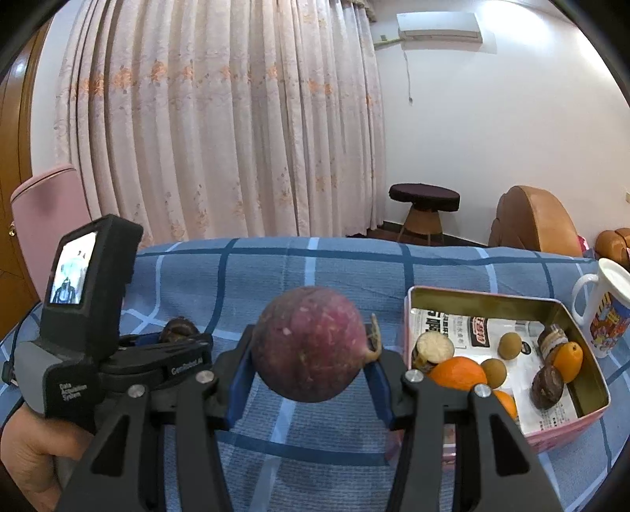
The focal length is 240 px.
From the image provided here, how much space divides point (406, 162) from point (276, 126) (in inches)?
62.65

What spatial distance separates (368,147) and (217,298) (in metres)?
2.08

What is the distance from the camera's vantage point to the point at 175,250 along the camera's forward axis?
0.30 meters

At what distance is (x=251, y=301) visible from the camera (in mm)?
256

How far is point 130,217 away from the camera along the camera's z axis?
734 millimetres

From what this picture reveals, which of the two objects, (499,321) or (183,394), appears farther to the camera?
(499,321)

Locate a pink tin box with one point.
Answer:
[567, 425]

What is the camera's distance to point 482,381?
0.12 meters

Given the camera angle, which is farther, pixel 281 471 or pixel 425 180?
pixel 425 180

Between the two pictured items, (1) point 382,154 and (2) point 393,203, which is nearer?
(1) point 382,154

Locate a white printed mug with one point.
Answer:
[606, 311]

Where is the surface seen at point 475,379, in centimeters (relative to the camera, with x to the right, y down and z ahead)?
(10.9, 7.1, 11.6)

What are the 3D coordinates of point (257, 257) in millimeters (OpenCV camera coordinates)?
(-57, -14, 269)

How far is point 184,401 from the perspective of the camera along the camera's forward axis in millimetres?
59

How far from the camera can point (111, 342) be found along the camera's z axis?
90 mm

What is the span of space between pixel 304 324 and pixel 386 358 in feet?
0.12

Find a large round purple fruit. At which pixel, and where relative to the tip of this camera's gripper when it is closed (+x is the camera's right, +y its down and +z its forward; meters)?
[309,349], offset (0.000, -0.009, -0.050)

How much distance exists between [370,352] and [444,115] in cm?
247.9

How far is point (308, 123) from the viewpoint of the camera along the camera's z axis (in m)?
1.29

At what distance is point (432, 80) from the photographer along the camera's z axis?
4.928ft
